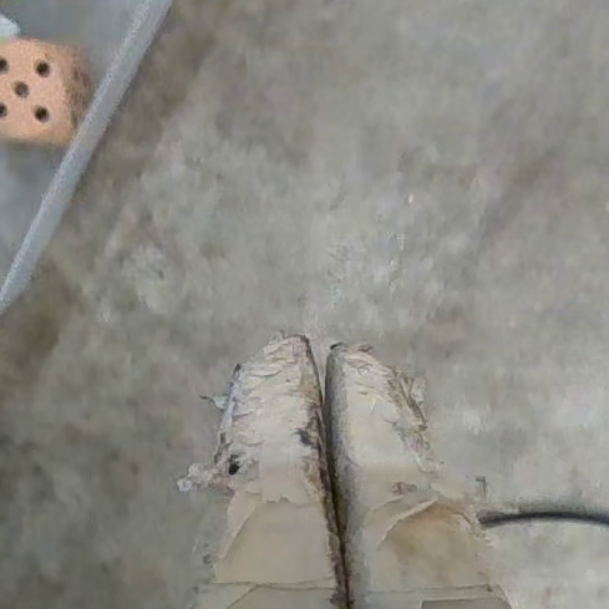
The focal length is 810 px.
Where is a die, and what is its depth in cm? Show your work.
Pixel: (33, 87)
Opposite edges: (27, 143), (37, 40)
Apparent size = sqrt((37 - 27)^2 + (143 - 40)^2) = 103 px
True size: about 5.2 cm
Depth = focal length * true size / apparent size = 810 * 5.2 / 103 = 40.9 cm
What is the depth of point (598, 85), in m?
0.455
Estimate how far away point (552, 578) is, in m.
0.521
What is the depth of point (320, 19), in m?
0.452
